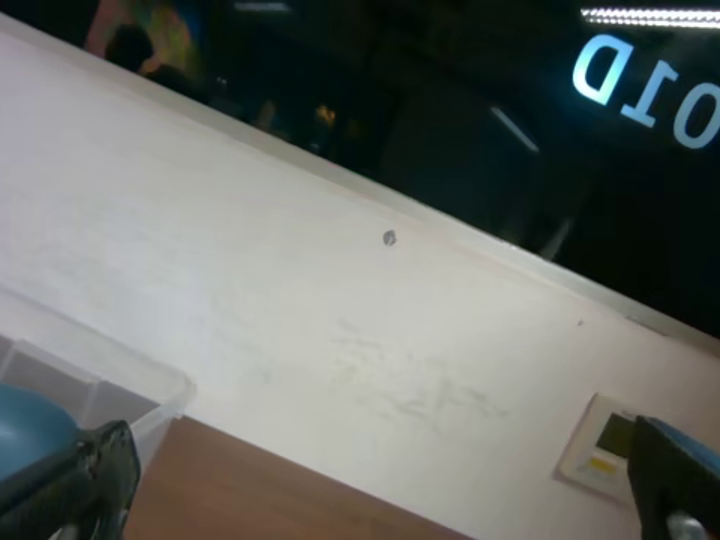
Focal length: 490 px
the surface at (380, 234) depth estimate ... 25 in
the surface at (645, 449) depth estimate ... 3 in
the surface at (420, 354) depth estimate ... 26 in
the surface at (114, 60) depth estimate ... 24 in
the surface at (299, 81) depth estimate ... 24 in
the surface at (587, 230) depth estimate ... 25 in
